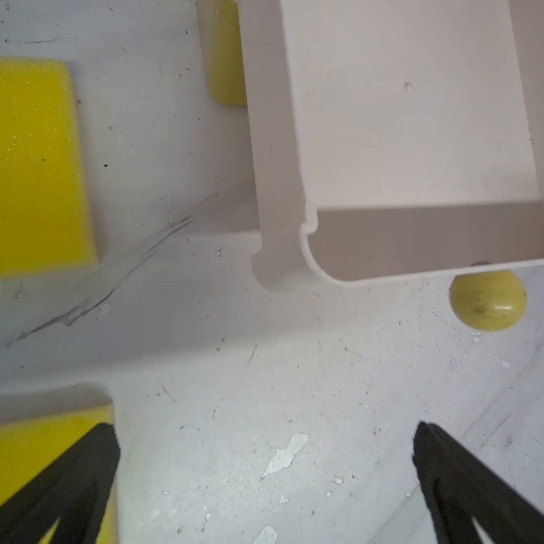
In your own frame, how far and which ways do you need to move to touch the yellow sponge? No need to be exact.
Left: 0.14 metres, then up: 0.06 metres, then forward: 0.11 metres

